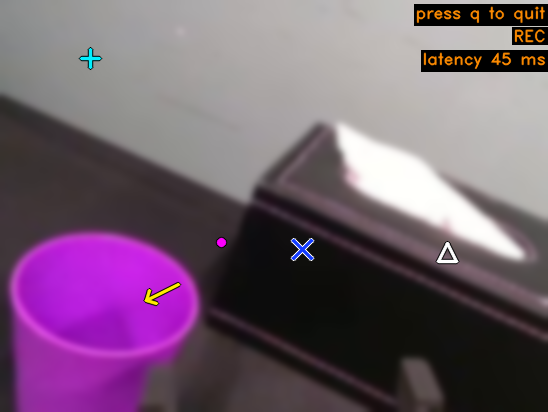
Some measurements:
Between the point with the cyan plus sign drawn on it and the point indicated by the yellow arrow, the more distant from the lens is the point with the cyan plus sign drawn on it.
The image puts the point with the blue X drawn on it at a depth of 10.8 inches.
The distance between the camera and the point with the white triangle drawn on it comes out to 10.7 inches.
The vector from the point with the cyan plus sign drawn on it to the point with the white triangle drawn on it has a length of 23.9 inches.
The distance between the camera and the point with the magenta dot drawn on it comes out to 15.3 inches.
